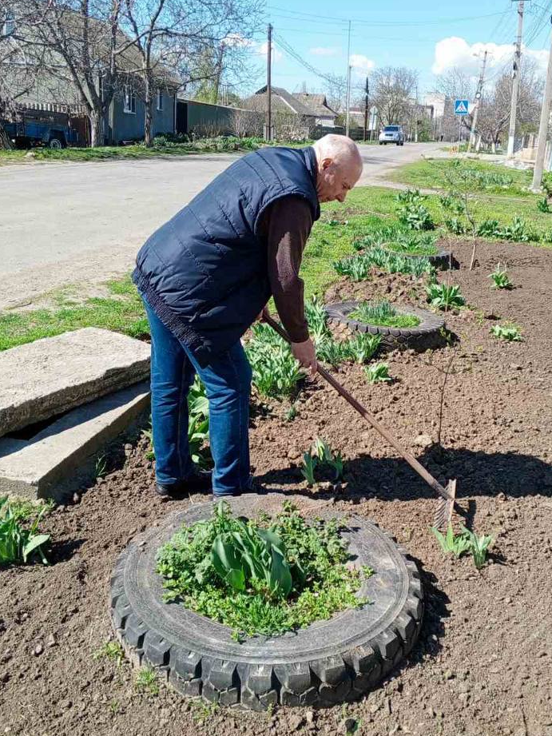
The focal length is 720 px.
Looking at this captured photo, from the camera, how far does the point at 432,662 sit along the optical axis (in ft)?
7.92

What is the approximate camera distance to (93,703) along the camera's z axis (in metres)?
2.26

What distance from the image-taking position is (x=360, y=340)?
203 inches

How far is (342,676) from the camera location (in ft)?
7.24

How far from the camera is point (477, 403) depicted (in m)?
4.61

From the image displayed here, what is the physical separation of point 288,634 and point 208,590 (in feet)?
1.12

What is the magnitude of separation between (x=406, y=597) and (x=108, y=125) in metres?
36.2

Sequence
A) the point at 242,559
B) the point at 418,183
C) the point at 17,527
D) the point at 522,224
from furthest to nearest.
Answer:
the point at 418,183 > the point at 522,224 > the point at 17,527 > the point at 242,559

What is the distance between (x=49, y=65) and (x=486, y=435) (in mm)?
30388

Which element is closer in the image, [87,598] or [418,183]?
[87,598]

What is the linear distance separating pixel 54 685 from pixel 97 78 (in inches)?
1278

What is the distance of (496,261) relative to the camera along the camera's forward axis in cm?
938

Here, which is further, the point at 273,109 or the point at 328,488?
the point at 273,109

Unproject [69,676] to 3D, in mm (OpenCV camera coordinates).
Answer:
(-667, 998, 2373)

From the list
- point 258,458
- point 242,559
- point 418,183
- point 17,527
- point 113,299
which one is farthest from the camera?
point 418,183

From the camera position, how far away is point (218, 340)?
118 inches

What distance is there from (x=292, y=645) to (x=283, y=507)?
2.76ft

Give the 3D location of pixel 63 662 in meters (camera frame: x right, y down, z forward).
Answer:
(-0.70, 0.98, 2.43)

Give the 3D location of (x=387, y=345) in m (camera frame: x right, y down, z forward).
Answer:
(0.84, -0.17, 5.40)

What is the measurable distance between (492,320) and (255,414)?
3.19 meters

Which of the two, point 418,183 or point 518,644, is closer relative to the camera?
point 518,644

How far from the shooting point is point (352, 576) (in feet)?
8.58

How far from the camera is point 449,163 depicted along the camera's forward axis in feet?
101
